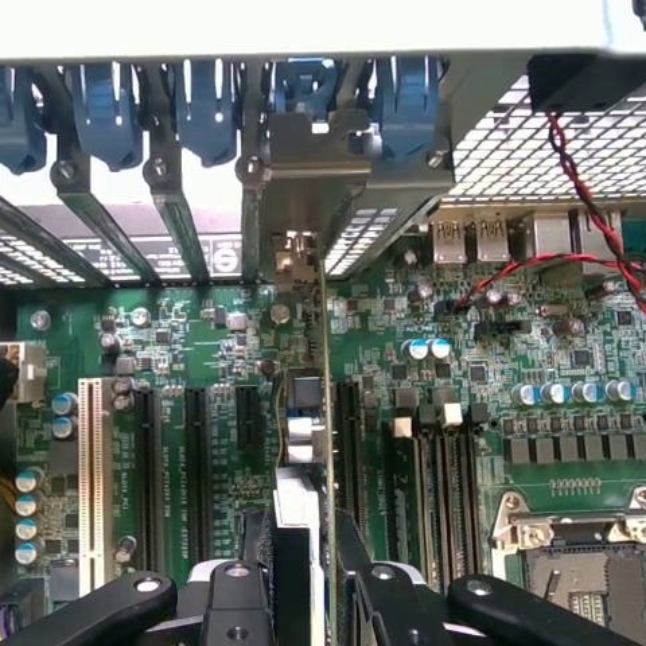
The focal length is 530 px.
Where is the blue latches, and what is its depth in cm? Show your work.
Position in the image: (102, 109)
Edge pixels: (78, 122), (134, 111)
Size in the image = sqrt((134 - 78)^2 + (122 - 111)^2) = 57 px
True size ≈ 1.1 cm
Depth = focal length * true size / size in the image = 530 * 1.1 / 57 = 10.2 cm
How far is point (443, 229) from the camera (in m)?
0.213
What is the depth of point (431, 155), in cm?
11.8
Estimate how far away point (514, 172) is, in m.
0.167
